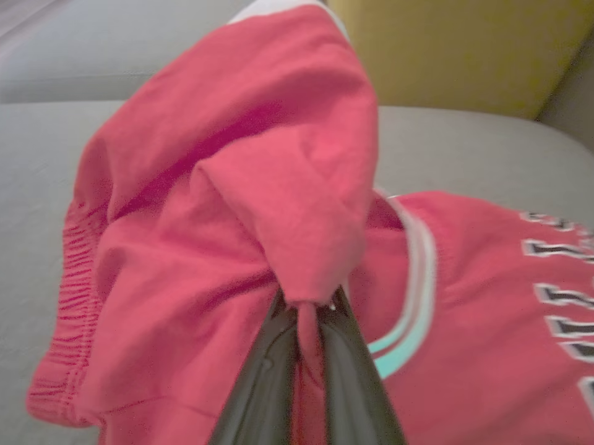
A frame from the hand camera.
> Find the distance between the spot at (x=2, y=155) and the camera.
Approximately 266 mm.
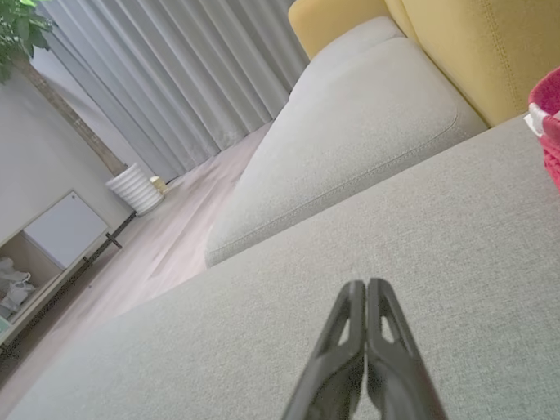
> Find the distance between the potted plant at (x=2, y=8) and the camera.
Approximately 3275 mm.
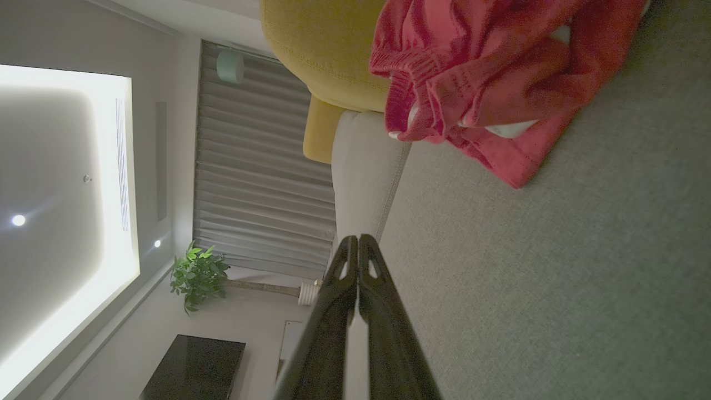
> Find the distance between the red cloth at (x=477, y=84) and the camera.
Approximately 130 mm.
